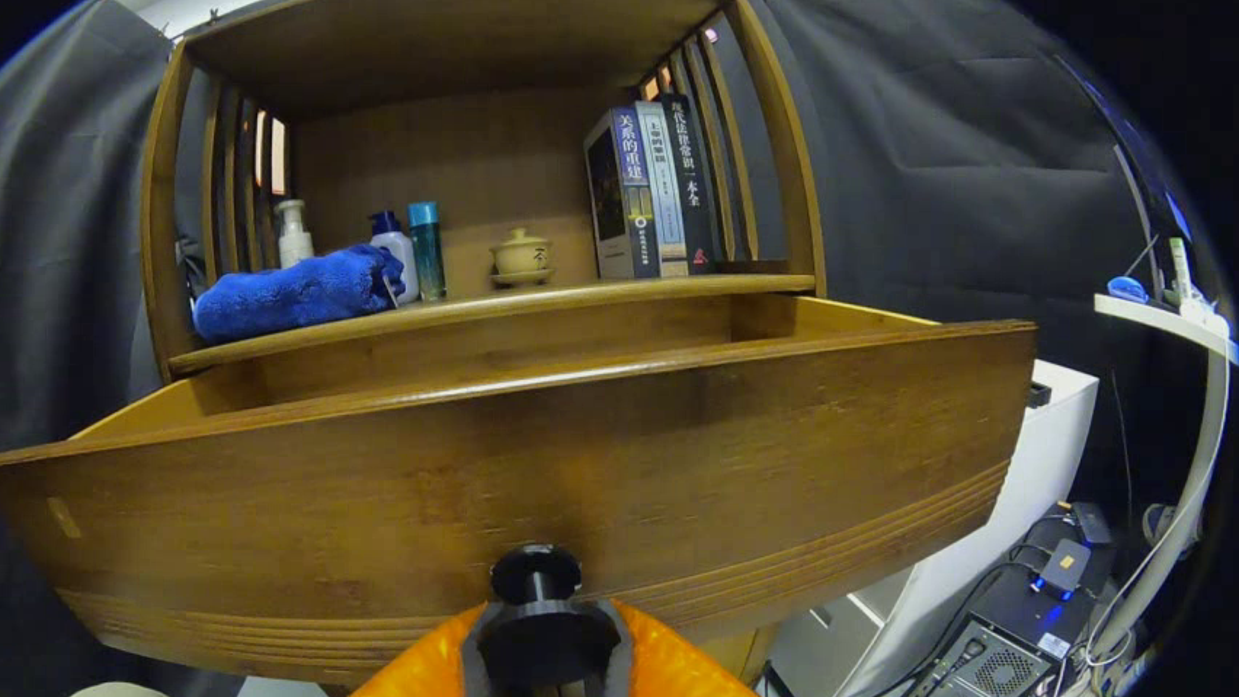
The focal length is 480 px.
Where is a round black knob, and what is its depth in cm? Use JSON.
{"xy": [538, 571], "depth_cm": 13.9}
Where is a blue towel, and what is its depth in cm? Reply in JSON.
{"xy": [332, 287], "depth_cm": 31.0}
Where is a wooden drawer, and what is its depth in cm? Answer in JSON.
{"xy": [745, 440], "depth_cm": 13.9}
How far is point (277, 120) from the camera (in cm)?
44.4
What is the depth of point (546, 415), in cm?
12.8
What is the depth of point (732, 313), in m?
0.421
